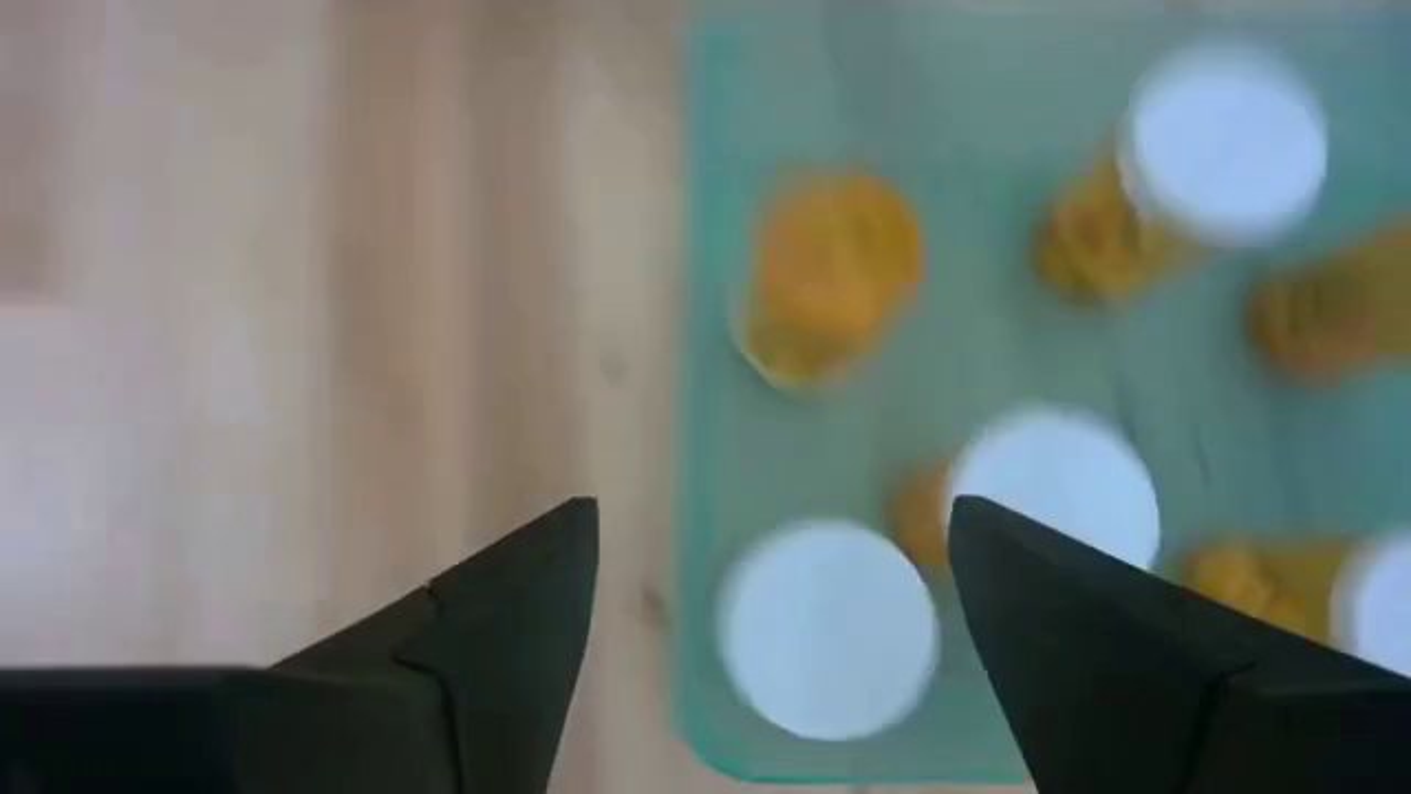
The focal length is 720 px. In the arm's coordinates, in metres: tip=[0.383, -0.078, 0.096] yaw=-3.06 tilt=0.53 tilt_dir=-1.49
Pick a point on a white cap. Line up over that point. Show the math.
White cap: pixel (825, 620)
Spot straight below the gripper: (740, 524)
Gap right in the image ~ 0.014 m
Gap up in the image ~ -0.020 m
Image right, in the arm's axes = (cos(yaw), sin(yaw)) = (cos(-3.06), sin(-3.06)) = (-0.997, -0.082)
Image up, in the arm's axes = (-sin(yaw), cos(yaw)) = (0.082, -0.997)
Move = gap right * image right + gap up * image up = 0.014 * (-0.997, -0.082) + (-0.020) * (0.082, -0.997) = (-0.016, 0.019) m
Goal = tip + move = (0.383, -0.078) + (-0.016, 0.019) = (0.367, -0.059) m
Length of the move = sqrt((-0.016)**2 + 0.019**2) = 0.025 m
Lined up to begin with (within 0.02 m)? 0.025 >= 0.02, so no
